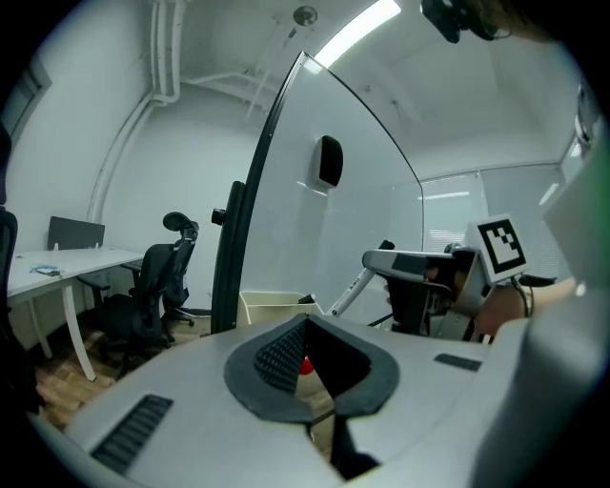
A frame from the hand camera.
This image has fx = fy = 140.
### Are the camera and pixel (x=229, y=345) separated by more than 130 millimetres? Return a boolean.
false

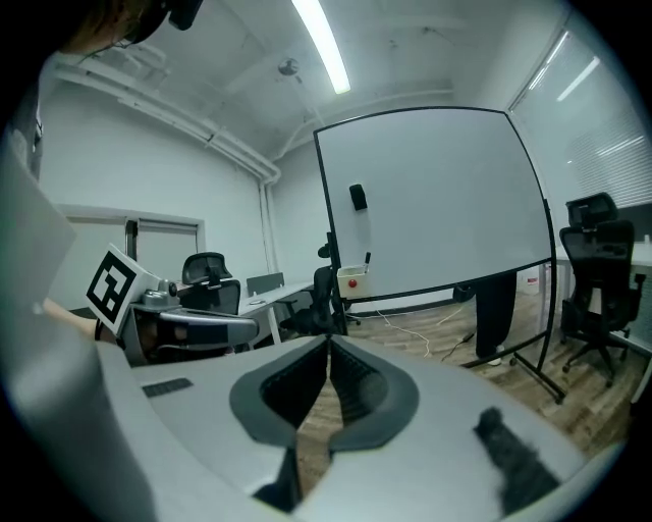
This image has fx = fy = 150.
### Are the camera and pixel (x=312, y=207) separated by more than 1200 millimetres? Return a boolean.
true

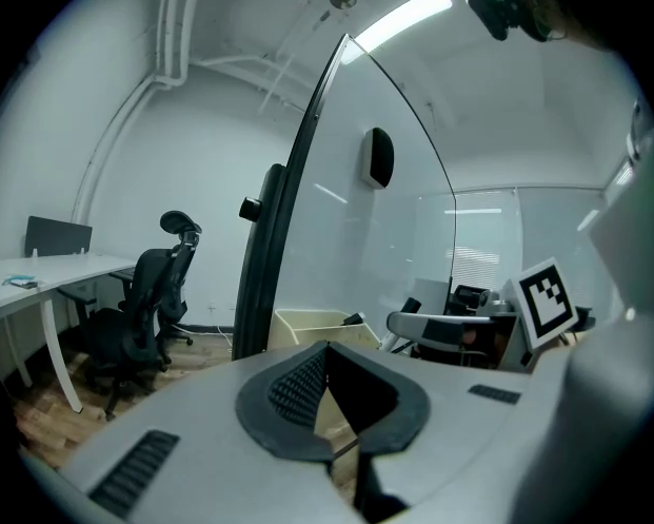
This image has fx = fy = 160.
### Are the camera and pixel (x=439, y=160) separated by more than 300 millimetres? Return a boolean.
true

